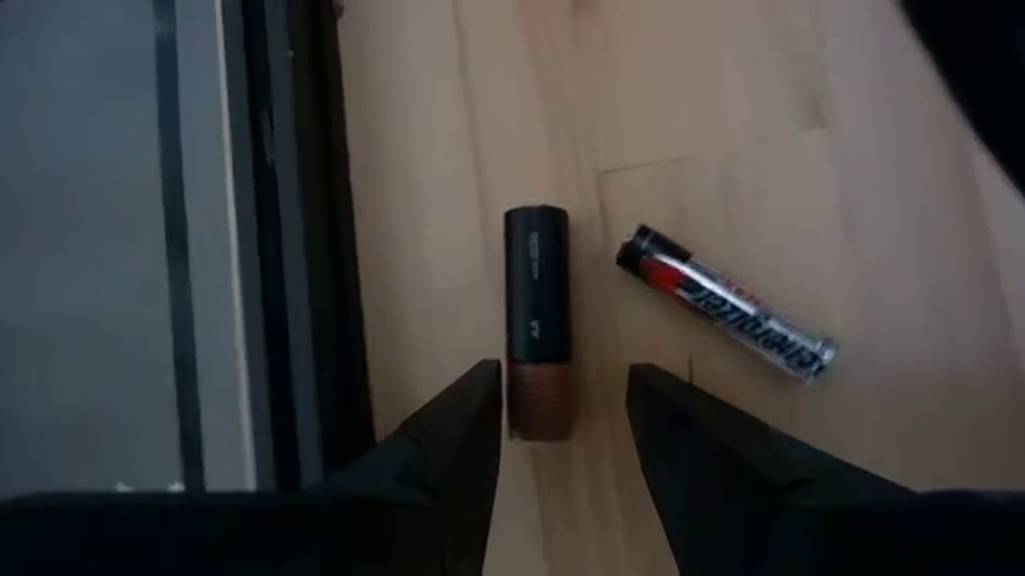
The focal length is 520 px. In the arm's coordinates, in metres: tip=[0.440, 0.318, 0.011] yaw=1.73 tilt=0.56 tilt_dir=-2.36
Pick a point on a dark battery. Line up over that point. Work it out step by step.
Dark battery: pixel (538, 320)
Going straight down, the gripper lands at: (564, 383)
Gap right in the picture ~ -0.002 m
Gap up in the picture ~ 0.012 m
Picture right, in the arm's axes = (cos(yaw), sin(yaw)) = (cos(1.73), sin(1.73)) = (-0.159, 0.987)
Picture up, in the arm's axes = (-sin(yaw), cos(yaw)) = (-0.987, -0.159)
Move = gap right * picture right + gap up * picture up = -0.002 * (-0.159, 0.987) + 0.012 * (-0.987, -0.159) = (-0.012, -0.004) m
New position = tip + move = (0.440, 0.318) + (-0.012, -0.004) = (0.428, 0.314) m
Length of the move = sqrt((-0.012)**2 + (-0.004)**2) = 0.013 m
Lined up to begin with (within 0.02 m)? 0.013 < 0.02, so yes
